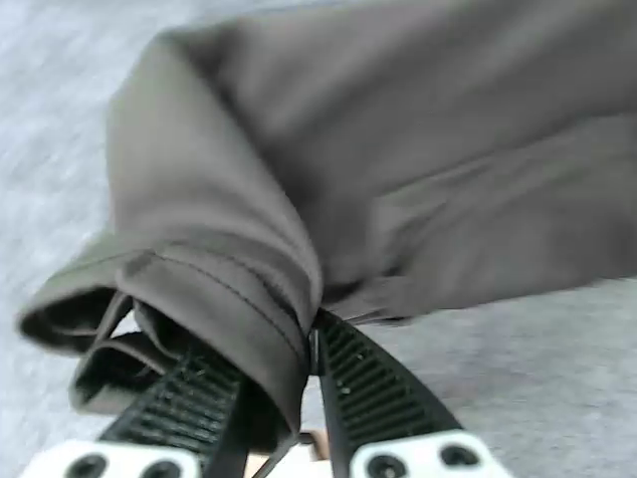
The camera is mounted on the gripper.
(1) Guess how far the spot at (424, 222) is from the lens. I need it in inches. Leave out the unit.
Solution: 8.0
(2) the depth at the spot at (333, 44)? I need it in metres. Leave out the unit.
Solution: 0.173
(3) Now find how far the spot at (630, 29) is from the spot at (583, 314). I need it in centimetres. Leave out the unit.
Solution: 14.0
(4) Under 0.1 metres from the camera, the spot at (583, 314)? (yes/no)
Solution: no
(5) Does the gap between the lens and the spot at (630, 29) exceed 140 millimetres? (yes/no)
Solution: yes
